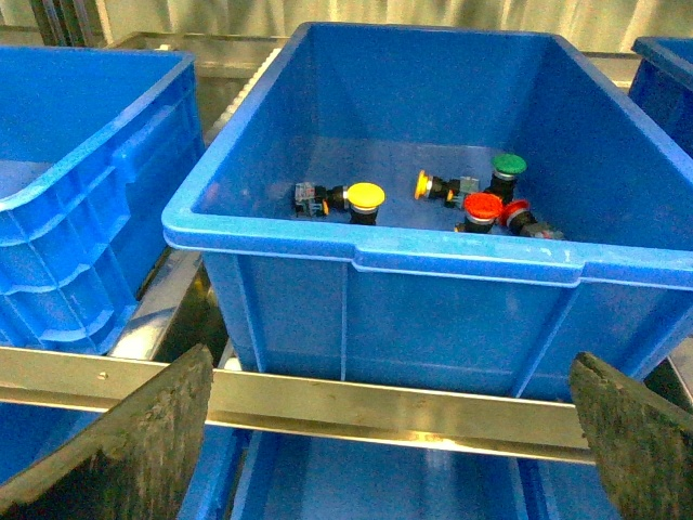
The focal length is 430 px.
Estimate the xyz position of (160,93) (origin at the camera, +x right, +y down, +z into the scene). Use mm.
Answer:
(-178, -167, 416)

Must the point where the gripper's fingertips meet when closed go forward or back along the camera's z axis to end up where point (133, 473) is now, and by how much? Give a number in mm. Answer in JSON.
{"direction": "back", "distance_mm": 33}

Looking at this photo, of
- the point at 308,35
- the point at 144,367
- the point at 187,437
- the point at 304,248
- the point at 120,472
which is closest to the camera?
the point at 120,472

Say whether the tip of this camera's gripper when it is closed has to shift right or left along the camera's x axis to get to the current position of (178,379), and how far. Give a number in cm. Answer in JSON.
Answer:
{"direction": "left", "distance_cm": 4.1}

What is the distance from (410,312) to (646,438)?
0.668 ft

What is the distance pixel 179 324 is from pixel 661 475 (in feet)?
1.238

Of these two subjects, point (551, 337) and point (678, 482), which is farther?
point (551, 337)

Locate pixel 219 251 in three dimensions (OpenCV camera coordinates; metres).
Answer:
(-0.072, -0.008, 0.249)

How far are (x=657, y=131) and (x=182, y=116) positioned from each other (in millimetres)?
461

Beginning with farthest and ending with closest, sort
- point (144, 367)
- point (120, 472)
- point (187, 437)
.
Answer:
point (144, 367)
point (187, 437)
point (120, 472)

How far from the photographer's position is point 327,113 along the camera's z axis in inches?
26.58

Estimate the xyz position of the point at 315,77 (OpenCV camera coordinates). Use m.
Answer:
(-0.043, -0.279, 0.635)

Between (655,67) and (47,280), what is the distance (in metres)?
0.700

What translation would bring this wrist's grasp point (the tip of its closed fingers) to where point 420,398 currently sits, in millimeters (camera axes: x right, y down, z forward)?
(48, 78, 224)

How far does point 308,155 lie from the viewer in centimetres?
63.3

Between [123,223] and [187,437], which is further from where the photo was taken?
[123,223]

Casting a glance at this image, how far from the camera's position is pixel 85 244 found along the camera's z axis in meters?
0.336

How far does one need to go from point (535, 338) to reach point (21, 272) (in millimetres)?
359

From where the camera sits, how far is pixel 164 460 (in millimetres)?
78

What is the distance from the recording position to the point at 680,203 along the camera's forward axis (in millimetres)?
301

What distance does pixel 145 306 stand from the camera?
15.33 inches

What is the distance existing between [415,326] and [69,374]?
0.907 feet

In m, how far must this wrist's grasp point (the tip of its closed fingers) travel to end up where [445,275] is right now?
0.140

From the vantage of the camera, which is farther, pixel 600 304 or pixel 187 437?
pixel 600 304

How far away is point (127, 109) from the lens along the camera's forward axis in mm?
385

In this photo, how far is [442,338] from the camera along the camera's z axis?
297 millimetres

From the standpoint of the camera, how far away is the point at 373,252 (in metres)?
0.230
